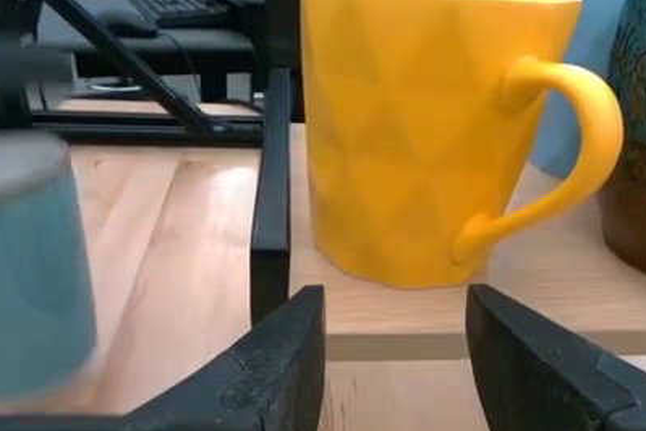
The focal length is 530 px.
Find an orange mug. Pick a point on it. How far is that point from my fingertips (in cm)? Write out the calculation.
Where the fingertips would meet: at (402, 302), depth ≈ 10.9 cm
Orange mug: at (407, 130), depth ≈ 15.3 cm
Ahead = object depth - fingertip depth = 15.3 - 10.9 = 4.4 cm
Right of the fingertips ≈ 0.6 cm
Down from the fingertips ≈ -4.2 cm
Total distance = √(ahead² + right² + down²) = √(4.4² + 0.6² + (-4.2)²) = 6.1 cm
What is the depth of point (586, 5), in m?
0.250
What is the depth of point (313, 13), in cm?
15.3
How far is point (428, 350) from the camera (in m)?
0.170
